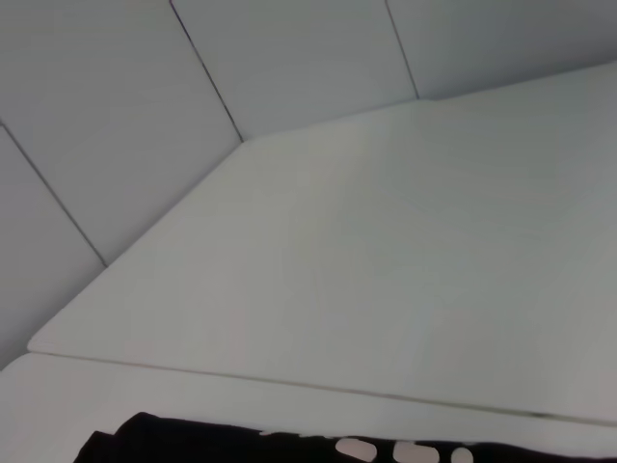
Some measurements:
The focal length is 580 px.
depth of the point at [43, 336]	0.80m
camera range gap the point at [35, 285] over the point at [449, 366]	0.40m
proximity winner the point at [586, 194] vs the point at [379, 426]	the point at [379, 426]
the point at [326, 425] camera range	0.44m
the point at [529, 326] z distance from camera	0.44m
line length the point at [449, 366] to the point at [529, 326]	0.07m
